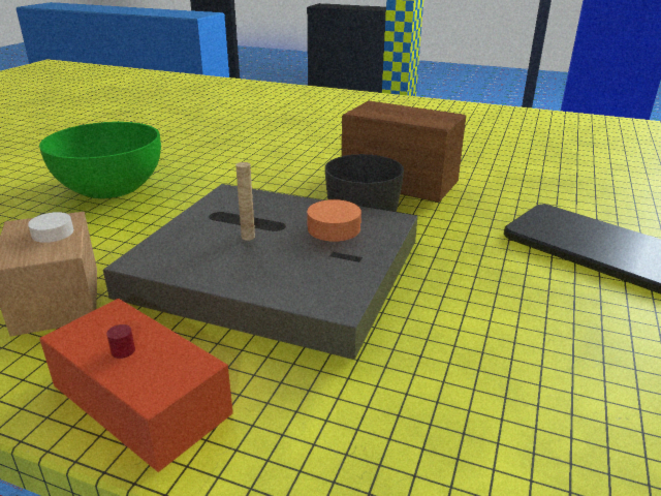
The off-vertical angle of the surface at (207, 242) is 90 degrees.
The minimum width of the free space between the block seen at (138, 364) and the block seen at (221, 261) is 0.035 m.
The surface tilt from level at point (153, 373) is 0 degrees.
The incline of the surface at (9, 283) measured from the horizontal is 90 degrees.
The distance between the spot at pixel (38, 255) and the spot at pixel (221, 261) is 0.112 m.
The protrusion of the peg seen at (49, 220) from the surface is 0.009 m.
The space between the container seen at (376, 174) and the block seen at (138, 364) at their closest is 0.213 m.
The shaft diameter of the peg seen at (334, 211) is 0.040 m.
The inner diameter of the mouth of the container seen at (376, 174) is 0.067 m.
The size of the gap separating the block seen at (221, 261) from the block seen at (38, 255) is 0.008 m.
